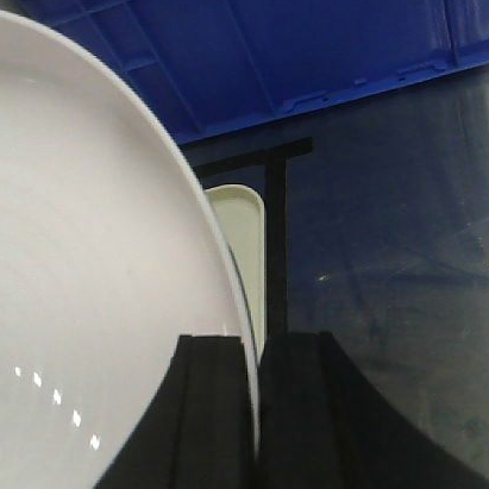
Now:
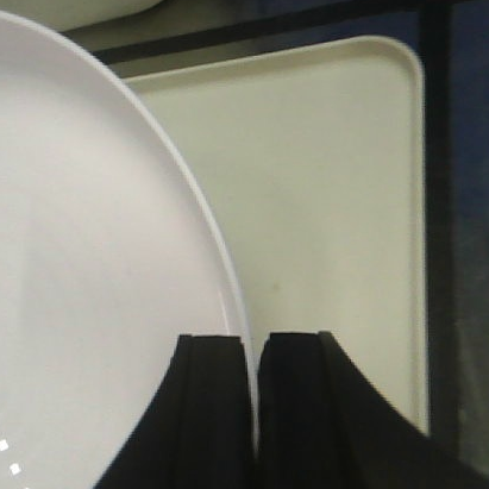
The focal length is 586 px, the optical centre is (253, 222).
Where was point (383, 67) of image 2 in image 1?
[242, 204]
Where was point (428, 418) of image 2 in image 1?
hidden
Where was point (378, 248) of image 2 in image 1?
hidden
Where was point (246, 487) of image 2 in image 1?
on the gripper
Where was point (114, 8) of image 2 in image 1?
hidden
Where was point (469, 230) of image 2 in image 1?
[297, 309]
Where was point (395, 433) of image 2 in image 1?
on the gripper
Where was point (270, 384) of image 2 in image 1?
on the gripper
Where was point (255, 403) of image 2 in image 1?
on the gripper
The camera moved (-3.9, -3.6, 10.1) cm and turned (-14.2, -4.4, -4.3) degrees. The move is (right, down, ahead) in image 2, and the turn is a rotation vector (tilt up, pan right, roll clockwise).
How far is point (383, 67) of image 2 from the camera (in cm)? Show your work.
In image 1: (242, 204)
Lens distortion: small
Without the rotation = (242, 204) rotated by (14.2, 4.4, 4.3) degrees = (295, 55)
Shift in x = 295 - 383 = -88 px
Pixels from centre = 295 - 253 = 42 px
Depth = (focal length × move right - pixels from centre × move ahead) / shift = (586 × (-3.9) - 42 × 10.1) / (-88) = (-2285.4 - 424.2) / (-88) = -2709.6 / (-88) = 30.8 cm
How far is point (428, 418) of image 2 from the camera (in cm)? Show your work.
In image 1: hidden, so can't triangulate
Estimated depth ≈ 21.9 cm
